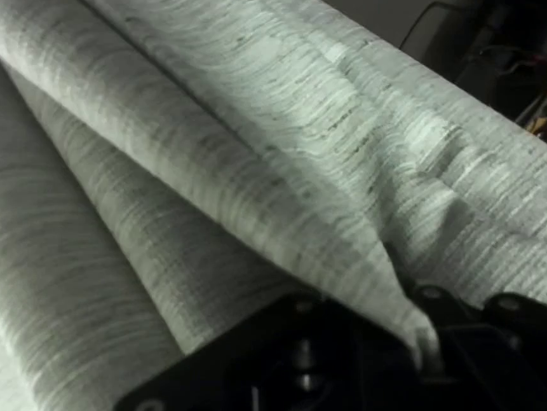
the depth at the point at (372, 303)? Measure in centimeters. A rough figure will do. -> The depth is 11 cm.
From this vantage point, how far off is the point at (502, 308)? Measure in centimeters. A rough figure will do. -> I'd say 12 cm.
Is the point at (366, 360) nearer than 4.3 cm to the camera or not? Return a boolean. -> False
How far is the point at (373, 357) from where the picture was taken? Measure in centimeters. A rough figure will do. -> 9 cm from the camera.
Tell me how far into the scene the point at (499, 312) sits, measured from the camera. Measure in centimeters. A rough figure will do. -> 12 cm.
how far away is the point at (425, 336) from the camera in this shot
Measure in centimeters. A rough figure will do. -> 10 cm from the camera.
What depth would a depth sensor at the camera report for the point at (524, 321)? Measure in centimeters. A rough figure will do. -> I'd say 11 cm.
